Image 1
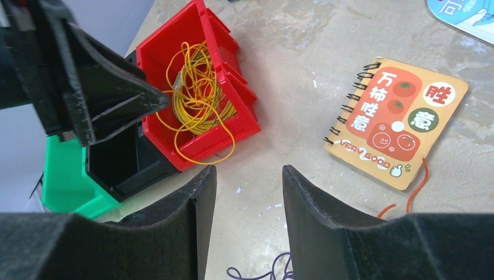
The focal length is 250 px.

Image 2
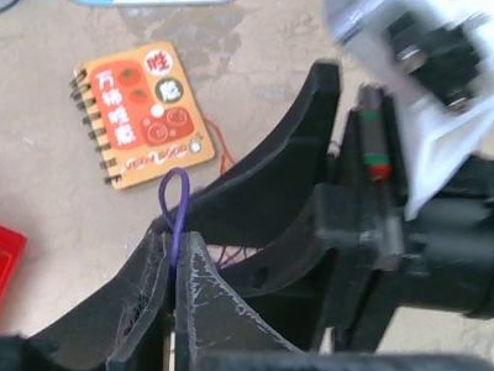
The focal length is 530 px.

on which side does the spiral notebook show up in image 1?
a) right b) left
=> a
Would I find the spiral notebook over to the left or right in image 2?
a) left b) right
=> a
